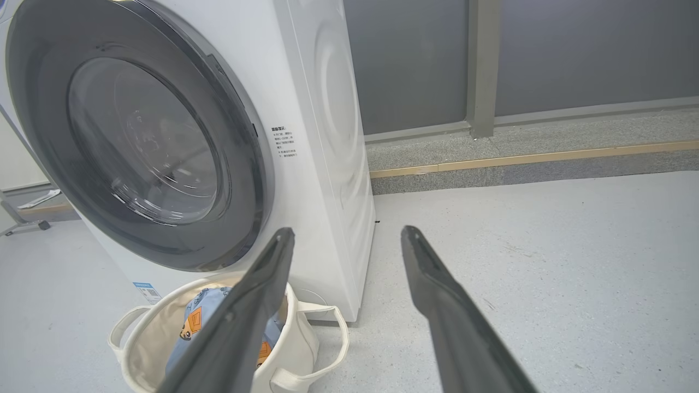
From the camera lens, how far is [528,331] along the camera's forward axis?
21.28 inches

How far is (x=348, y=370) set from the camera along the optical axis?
0.54m

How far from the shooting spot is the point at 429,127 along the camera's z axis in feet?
4.22

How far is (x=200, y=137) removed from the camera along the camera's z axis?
0.45 meters

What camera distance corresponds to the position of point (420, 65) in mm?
1167

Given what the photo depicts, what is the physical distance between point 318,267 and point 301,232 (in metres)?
0.09

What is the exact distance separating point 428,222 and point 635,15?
1.06m

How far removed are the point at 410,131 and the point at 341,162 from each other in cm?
83.6

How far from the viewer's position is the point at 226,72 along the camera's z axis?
0.36m

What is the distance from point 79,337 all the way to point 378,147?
1251mm

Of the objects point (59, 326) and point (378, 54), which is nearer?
point (59, 326)

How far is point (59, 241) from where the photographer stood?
142.8cm

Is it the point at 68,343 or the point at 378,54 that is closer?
the point at 68,343

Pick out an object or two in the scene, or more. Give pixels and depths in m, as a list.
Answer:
- washing machine [327,137]: 0.488 m

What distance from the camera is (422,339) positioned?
0.57 m

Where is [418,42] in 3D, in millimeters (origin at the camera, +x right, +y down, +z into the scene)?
(303, -647, 1126)

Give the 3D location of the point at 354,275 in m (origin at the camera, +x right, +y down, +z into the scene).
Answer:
(0.019, 0.182, 0.616)
